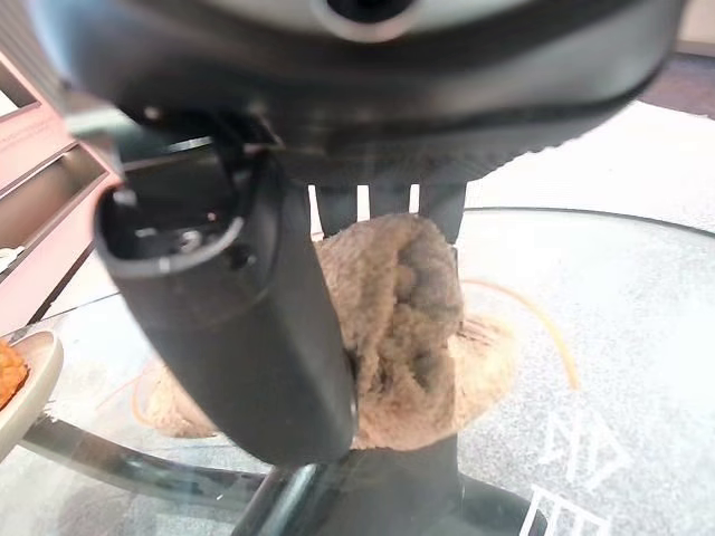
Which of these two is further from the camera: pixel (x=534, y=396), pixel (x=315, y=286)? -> pixel (x=534, y=396)
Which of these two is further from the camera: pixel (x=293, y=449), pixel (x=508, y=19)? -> pixel (x=293, y=449)
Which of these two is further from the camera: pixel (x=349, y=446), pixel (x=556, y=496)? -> pixel (x=556, y=496)
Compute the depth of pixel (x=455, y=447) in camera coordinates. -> 0.149 m
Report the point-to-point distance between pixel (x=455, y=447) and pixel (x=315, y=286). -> 0.121 m
